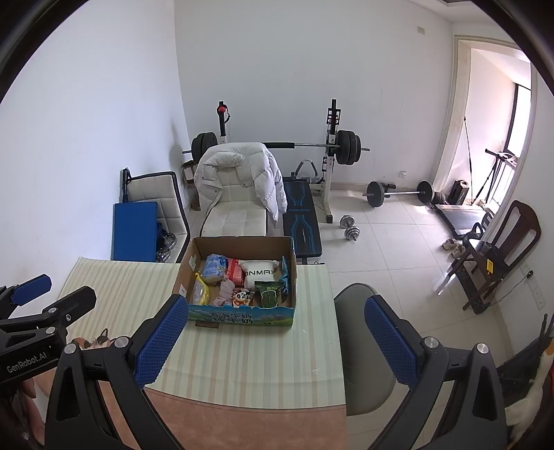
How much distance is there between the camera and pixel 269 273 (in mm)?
637

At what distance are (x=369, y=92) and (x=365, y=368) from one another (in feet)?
7.317

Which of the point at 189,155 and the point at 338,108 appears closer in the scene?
the point at 338,108

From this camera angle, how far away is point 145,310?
1.961 feet

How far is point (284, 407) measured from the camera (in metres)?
0.397

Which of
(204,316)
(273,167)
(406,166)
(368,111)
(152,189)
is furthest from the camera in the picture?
(406,166)

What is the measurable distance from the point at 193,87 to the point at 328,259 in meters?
2.097

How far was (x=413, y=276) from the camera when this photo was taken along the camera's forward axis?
1486 mm

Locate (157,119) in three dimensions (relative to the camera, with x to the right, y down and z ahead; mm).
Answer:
(-983, -975, 1417)

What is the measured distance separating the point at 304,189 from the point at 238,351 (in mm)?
1761

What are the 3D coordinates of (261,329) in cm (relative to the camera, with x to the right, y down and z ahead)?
(-3.4, 26.9, 56.7)

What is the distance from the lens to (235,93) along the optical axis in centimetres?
172.7

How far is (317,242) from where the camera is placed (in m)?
1.665

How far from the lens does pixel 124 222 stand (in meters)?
1.079

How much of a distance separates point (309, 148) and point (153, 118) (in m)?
1.513

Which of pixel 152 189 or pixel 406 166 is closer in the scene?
pixel 152 189

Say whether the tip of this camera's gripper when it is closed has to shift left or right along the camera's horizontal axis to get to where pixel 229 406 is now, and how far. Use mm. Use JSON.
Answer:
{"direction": "left", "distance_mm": 112}

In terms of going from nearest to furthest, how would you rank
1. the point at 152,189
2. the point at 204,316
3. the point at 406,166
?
1. the point at 204,316
2. the point at 152,189
3. the point at 406,166

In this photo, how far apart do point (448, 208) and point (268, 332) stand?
2.737 meters

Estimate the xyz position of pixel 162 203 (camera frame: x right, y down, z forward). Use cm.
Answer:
(-69.6, -19.7, 119.6)

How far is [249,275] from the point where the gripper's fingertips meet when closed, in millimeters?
514

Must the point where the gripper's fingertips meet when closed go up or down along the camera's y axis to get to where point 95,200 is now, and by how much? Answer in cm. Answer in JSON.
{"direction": "up", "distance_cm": 22.5}

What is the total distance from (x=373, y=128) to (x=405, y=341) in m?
2.368

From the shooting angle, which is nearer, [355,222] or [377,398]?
[377,398]

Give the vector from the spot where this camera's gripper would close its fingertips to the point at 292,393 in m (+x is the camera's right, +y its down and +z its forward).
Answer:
(0.045, 0.363, 0.296)

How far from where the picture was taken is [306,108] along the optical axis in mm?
1813

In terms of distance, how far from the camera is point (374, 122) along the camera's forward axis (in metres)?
1.829
